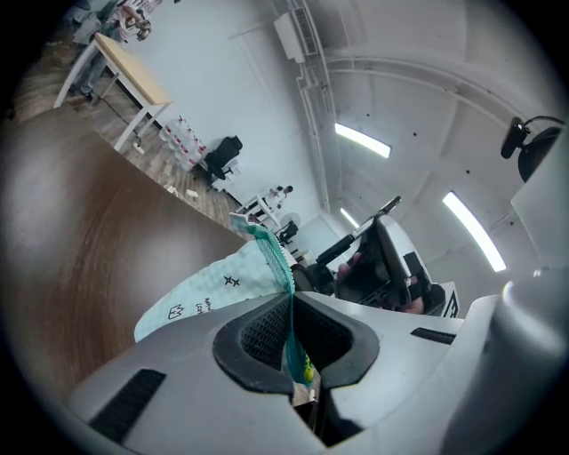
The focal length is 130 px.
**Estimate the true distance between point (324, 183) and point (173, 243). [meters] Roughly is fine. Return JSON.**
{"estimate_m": 4.6}

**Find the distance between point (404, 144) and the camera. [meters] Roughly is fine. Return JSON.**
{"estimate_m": 1.9}

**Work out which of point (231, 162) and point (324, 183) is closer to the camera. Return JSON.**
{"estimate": "point (231, 162)"}

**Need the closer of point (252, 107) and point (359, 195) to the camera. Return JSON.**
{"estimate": "point (252, 107)"}

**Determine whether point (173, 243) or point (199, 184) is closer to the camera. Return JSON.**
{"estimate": "point (173, 243)"}

